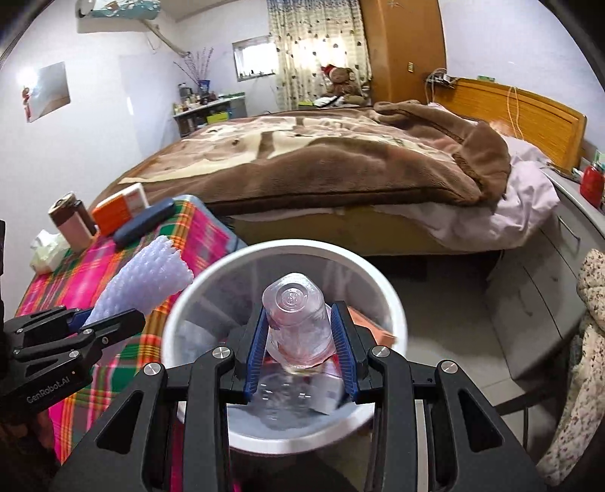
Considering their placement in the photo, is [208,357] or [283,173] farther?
[283,173]

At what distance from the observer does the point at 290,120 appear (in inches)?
52.08

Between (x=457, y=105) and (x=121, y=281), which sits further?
(x=457, y=105)

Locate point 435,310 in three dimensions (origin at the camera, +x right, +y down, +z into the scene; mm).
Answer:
(495, 212, 711)

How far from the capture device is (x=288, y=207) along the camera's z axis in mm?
588

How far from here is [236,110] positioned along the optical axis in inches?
82.37

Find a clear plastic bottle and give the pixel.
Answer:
[295, 322]

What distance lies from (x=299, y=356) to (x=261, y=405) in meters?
0.124

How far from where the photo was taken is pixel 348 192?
1.801ft

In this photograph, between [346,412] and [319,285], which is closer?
[346,412]

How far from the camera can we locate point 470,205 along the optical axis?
0.428m

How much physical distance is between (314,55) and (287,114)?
110.0cm

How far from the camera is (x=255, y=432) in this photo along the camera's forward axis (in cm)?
15.1

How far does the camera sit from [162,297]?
14.4 cm

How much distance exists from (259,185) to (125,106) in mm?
1862

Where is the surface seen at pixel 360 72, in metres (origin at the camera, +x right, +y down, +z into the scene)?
(0.665, -1.841, 1.822)

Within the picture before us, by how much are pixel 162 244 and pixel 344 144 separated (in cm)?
62.1

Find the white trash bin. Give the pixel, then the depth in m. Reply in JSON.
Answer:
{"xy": [397, 303], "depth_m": 0.202}

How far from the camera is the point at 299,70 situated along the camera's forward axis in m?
1.931
